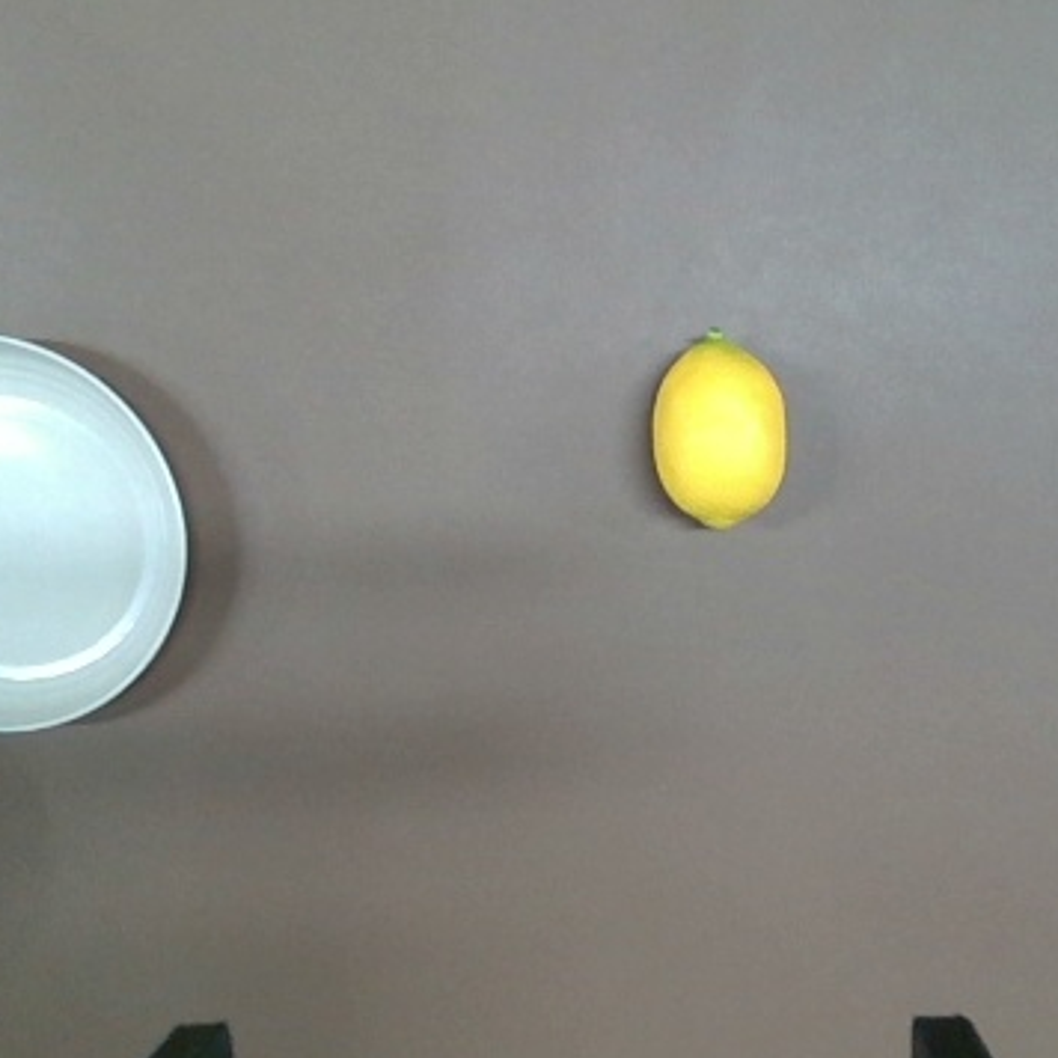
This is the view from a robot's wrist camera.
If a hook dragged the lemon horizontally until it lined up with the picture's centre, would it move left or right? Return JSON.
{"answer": "left"}
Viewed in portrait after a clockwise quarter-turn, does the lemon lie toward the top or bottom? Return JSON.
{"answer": "bottom"}
